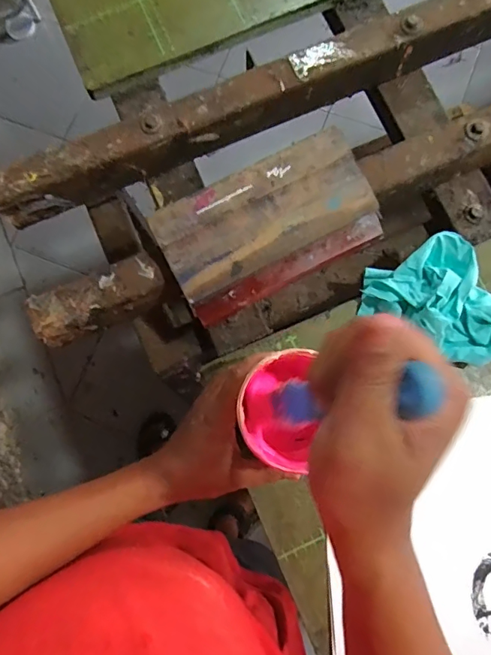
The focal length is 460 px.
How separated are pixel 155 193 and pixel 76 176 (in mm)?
87

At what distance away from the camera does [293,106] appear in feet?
1.68

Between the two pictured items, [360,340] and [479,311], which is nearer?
[360,340]

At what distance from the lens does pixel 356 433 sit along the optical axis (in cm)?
17.9

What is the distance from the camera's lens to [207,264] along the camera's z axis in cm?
41.7

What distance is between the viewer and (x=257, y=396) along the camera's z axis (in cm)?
37.9

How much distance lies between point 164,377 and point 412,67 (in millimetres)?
460

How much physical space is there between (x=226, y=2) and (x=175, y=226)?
31.4 centimetres

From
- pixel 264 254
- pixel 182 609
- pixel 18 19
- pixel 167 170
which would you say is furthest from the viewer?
pixel 18 19

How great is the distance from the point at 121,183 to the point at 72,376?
0.97 m

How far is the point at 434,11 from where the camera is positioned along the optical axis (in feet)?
1.59

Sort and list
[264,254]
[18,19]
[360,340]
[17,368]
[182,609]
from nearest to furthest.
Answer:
[360,340], [182,609], [264,254], [17,368], [18,19]

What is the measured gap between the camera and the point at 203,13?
53.5 centimetres

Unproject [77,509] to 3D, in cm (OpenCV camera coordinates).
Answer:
(-13.1, 14.2, 36.0)

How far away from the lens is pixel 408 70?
0.54 meters

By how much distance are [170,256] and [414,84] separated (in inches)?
14.39

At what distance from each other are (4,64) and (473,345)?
5.990 ft

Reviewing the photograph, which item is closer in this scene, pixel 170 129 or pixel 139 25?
pixel 170 129

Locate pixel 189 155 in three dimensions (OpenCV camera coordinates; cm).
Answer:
(-6.4, -19.6, 52.6)

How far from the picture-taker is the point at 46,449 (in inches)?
52.55

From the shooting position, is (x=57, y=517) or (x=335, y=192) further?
(x=335, y=192)

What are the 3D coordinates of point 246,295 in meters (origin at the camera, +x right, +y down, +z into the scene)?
(0.001, -0.029, 0.425)

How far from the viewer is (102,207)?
549 mm
